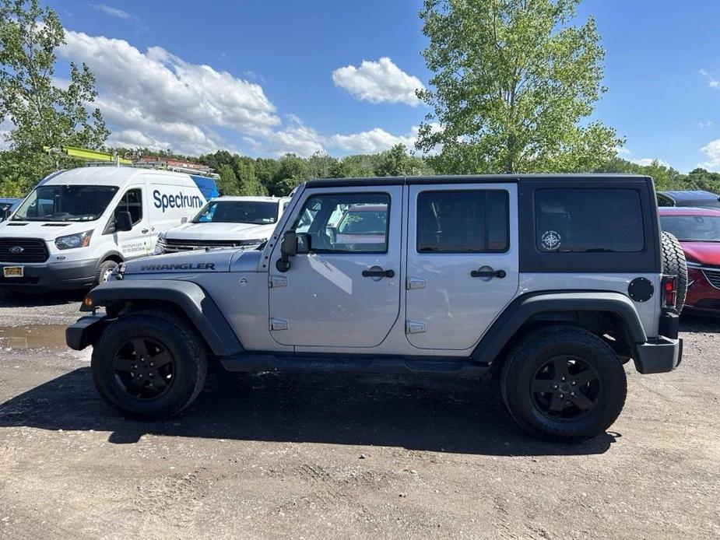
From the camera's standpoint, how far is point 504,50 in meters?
16.2

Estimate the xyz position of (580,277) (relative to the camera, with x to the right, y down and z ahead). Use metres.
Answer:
(1.60, 0.05, 3.34)

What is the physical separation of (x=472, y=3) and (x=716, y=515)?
17.7 meters

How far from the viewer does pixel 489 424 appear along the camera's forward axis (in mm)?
3727

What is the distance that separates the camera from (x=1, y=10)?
14.3 meters

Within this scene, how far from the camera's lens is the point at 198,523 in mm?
2529

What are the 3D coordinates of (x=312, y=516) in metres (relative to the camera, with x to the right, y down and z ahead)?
(-0.27, 1.39, 2.60)

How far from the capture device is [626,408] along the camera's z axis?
13.3 ft

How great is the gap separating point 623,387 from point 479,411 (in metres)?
1.15

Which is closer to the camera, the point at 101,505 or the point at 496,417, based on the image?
the point at 101,505

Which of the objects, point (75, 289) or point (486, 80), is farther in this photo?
point (486, 80)

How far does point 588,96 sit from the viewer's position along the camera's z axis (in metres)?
17.1

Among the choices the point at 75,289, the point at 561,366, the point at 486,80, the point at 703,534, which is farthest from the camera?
the point at 486,80

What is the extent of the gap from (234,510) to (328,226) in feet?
6.73

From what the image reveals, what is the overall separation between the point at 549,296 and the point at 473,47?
52.9 feet

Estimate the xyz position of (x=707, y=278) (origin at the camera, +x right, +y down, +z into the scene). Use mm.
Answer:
(4809, 113, 6371)

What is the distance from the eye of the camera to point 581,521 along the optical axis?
2.57 meters

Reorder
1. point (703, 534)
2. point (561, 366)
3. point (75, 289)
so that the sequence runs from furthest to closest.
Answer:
point (75, 289) > point (561, 366) > point (703, 534)

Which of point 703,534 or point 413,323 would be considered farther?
point 413,323

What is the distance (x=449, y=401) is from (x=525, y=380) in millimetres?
977

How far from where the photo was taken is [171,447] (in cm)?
333

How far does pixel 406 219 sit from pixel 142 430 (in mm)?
2617

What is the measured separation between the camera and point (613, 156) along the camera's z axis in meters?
18.0
